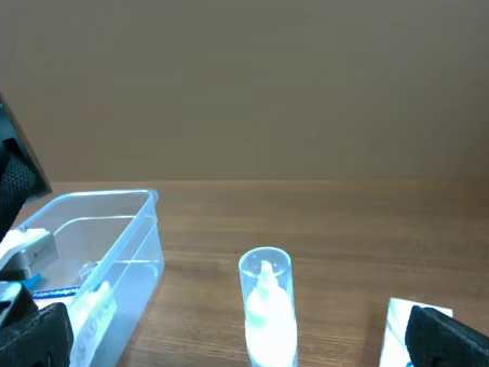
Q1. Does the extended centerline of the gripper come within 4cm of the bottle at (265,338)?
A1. Nope.

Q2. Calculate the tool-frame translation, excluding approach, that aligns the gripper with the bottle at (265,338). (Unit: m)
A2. To center the bottle at (265,338) on the tool axis, the gripper moves 0.009m right and 0.083m down.

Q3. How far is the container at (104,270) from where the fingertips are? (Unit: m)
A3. The fingertips are 0.228m from the container at (104,270).

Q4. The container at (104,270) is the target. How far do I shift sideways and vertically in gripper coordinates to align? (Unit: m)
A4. It's 0.120m left and 0.106m down in the gripper's frame.

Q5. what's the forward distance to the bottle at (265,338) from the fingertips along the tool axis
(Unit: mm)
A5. That'd be 72mm.

